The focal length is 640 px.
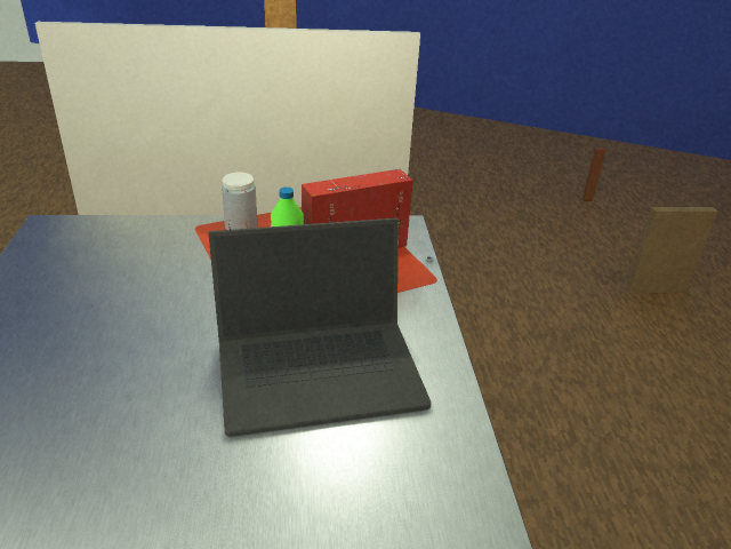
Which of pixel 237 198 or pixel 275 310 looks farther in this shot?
pixel 237 198

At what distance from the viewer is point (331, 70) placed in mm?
1767

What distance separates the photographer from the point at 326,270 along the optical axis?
3.898ft

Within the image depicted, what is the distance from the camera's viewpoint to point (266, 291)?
117.5 centimetres

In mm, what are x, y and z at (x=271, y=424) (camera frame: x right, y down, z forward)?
(-150, 239, 1023)

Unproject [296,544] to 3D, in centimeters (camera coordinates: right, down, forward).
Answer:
(-9.3, 36.3, 86.3)

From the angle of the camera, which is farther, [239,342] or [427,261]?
[427,261]

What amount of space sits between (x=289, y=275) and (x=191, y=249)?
1.298 ft

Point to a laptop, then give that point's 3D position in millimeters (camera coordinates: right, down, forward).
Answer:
(311,326), at (-103, 99, 1219)

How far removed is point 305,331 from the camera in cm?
122.0

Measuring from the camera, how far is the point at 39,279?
4.410 feet

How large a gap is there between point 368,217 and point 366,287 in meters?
0.259

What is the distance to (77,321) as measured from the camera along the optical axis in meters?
1.234

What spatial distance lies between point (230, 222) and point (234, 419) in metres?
0.610

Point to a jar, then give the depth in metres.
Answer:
(239, 201), 1.479 metres

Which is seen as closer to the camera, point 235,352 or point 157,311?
point 235,352

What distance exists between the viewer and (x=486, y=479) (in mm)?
967

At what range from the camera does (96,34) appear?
166.6 cm

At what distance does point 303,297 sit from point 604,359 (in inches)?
68.93
